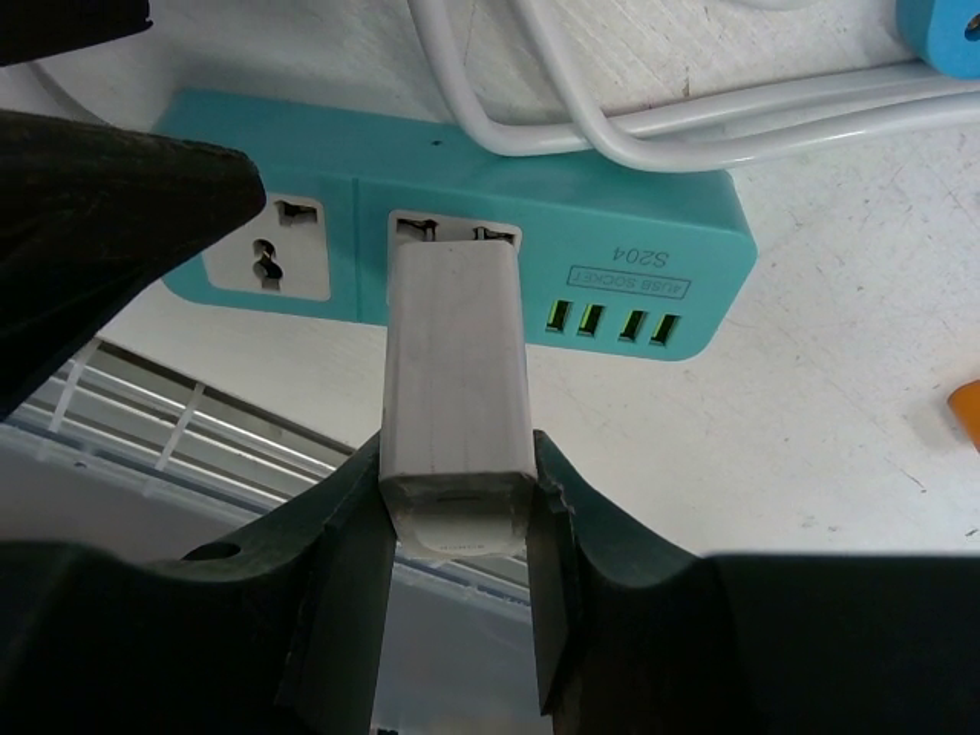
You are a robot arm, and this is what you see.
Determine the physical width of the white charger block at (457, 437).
Approximately 1.1 inches

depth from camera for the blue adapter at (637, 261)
Approximately 6.1 inches

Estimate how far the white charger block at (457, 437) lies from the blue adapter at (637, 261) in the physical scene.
Approximately 3.0 inches

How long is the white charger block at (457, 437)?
Approximately 2.7 inches

